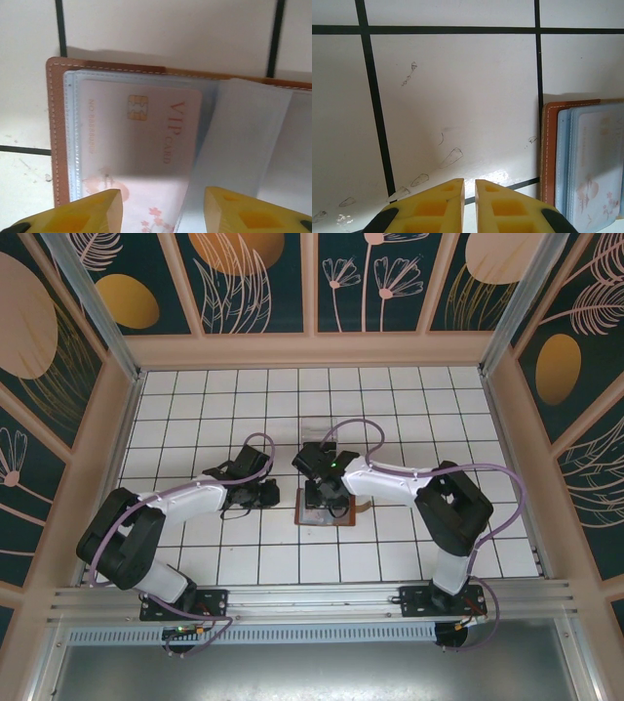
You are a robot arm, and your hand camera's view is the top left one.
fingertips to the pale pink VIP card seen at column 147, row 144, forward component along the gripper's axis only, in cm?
~1.9 centimeters

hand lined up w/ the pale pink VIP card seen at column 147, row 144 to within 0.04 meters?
yes

